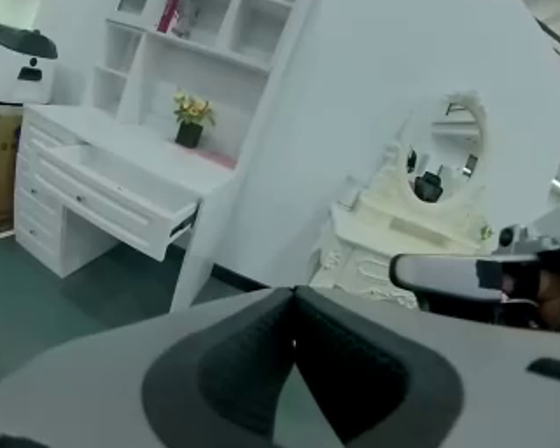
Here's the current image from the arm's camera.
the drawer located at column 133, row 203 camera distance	70.9 centimeters.
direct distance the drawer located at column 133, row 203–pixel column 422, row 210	139.9 centimeters.
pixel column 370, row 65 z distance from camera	119.0 centimeters.
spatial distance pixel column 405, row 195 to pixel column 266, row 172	78.6 centimeters.
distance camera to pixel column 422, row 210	138.9 centimeters.
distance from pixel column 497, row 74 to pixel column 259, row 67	140.0 centimeters.
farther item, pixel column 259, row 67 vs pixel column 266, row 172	Pixel column 266, row 172.
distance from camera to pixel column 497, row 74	110.0 centimeters.
